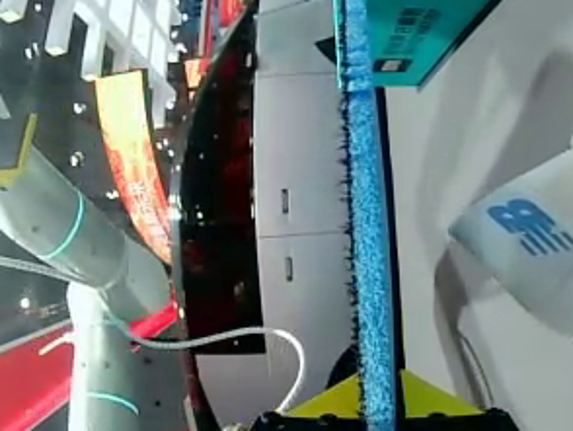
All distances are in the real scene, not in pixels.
1. What is the Euclidean distance between the spot at column 453, row 246 and the spot at column 143, row 125?
Taking depth into account, the spot at column 453, row 246 and the spot at column 143, row 125 are 18.8ft apart.
2. What is the Euclidean distance between the spot at column 186, row 71 and the spot at column 137, row 203?
Taking depth into account, the spot at column 186, row 71 and the spot at column 137, row 203 are 7.0ft apart.
3. What is the Euclidean distance between the spot at column 310, row 299 and the spot at column 330, row 338?
Taking depth into account, the spot at column 310, row 299 and the spot at column 330, row 338 are 0.9ft apart.
4. Checking: how far is the spot at column 143, row 125 from my camera right now?
The distance from the camera to the spot at column 143, row 125 is 18.5ft.
5. Judge whether the spot at column 310, row 299 lies more than 4ft away from the camera. Return a boolean.
True
6. Estimate how far from the lens the spot at column 137, row 203 is.
The range from the camera to the spot at column 137, row 203 is 18.5ft.
